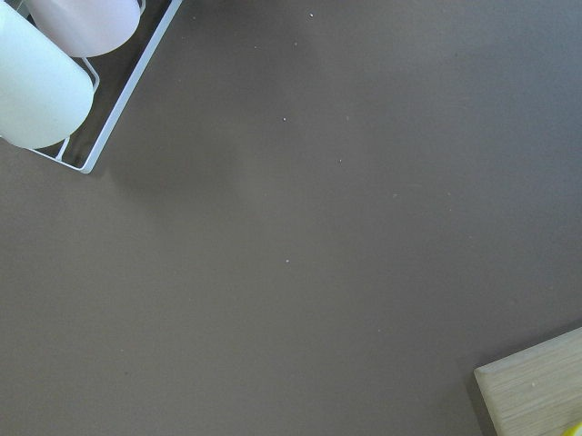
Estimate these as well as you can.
> For this image, determine the depth of point (542,250). In centimeters, please. A rough figure will do.
39 centimetres.
> How far is point (350,182) from me, looking through this camera? In centimeters, please. A rough figure will do.
40 centimetres.
> Point (273,384) is how far from point (257,47)? In centimeters, please. A rough figure will do.
32 centimetres.
> is the camera less than 16 centimetres away from point (245,292)
Yes or no?
No.
